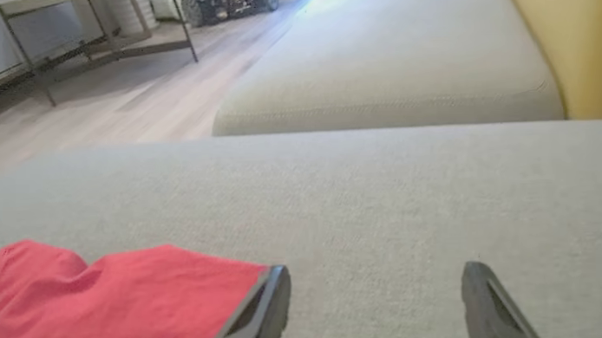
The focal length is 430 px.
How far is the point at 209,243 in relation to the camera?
1.097ft

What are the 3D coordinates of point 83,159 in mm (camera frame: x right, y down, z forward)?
(-264, -9, 578)

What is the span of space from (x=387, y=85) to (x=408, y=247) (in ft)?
1.39

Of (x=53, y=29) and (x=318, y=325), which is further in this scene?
(x=53, y=29)

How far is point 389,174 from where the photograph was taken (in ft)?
1.19

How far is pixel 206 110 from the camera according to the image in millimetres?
1824

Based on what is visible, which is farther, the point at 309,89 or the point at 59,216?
the point at 309,89

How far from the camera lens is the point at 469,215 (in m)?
0.29

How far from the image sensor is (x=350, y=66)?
2.379 feet

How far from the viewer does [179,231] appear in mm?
358

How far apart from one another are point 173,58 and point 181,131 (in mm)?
1158

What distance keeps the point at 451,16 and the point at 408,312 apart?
794 mm

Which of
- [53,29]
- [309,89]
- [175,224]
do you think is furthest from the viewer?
[53,29]

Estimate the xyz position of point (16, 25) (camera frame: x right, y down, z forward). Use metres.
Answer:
(-1.384, -0.688, 2.432)

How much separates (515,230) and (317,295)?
0.455ft

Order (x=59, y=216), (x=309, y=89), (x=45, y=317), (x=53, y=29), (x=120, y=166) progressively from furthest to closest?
(x=53, y=29) > (x=309, y=89) > (x=120, y=166) > (x=59, y=216) > (x=45, y=317)

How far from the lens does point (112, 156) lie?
56.0 centimetres

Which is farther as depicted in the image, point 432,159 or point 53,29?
point 53,29

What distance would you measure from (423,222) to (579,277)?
10.8 centimetres

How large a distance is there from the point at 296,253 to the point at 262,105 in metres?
0.45

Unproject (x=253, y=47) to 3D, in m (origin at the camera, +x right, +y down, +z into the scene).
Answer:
(-0.248, -0.663, 2.583)

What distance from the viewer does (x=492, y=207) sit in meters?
0.29

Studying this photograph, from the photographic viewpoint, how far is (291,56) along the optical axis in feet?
2.76
